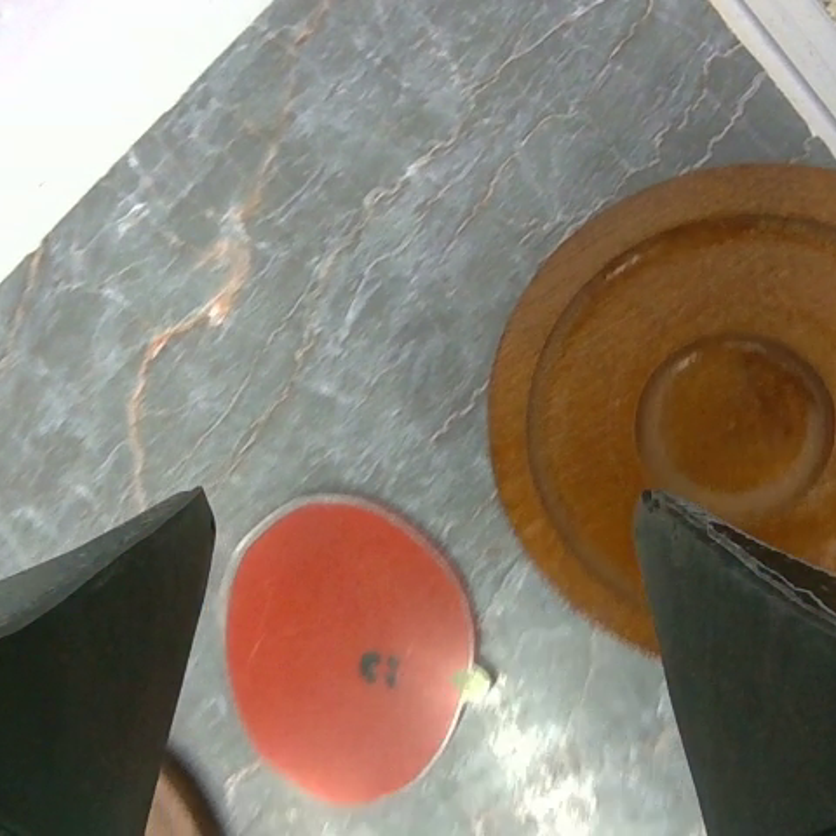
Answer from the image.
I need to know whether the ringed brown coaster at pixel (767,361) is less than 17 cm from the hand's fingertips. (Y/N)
Y.

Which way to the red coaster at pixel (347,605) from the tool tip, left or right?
Left.

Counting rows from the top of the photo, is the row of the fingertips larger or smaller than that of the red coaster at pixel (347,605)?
Smaller.

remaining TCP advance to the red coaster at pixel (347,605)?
1.1 cm.

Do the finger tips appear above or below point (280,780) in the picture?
Above.

